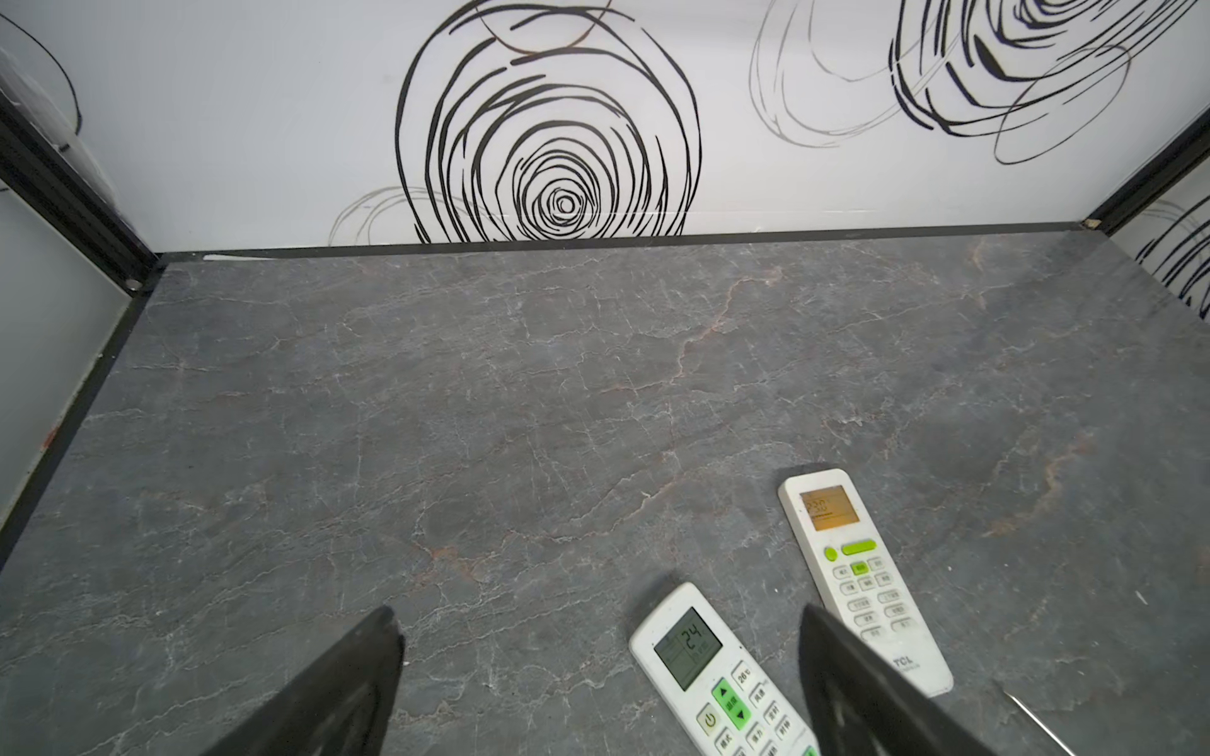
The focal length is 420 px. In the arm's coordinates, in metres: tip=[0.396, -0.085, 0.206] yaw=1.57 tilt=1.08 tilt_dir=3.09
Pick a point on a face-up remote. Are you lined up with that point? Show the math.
Face-up remote: at (725, 699)
Going straight down, the gripper lands at: (565, 676)
Error right in the picture ≈ 0.092 m
Error up in the picture ≈ -0.012 m
Picture right, in the arm's axes = (cos(yaw), sin(yaw)) = (cos(1.57), sin(1.57)) = (0.001, 1.000)
Picture up, in the arm's axes = (-sin(yaw), cos(yaw)) = (-1.000, 0.001)
Move = error right × picture right + error up × picture up = 0.092 × (0.001, 1.000) + (-0.012) × (-1.000, 0.001) = (0.012, 0.092) m
Goal = tip + move = (0.396, -0.085) + (0.012, 0.092) = (0.408, 0.007) m
Distance to move = √(0.012² + 0.092²) = 0.093 m
Lined up (within 0.02 m)? 0.093 ≥ 0.02, so no
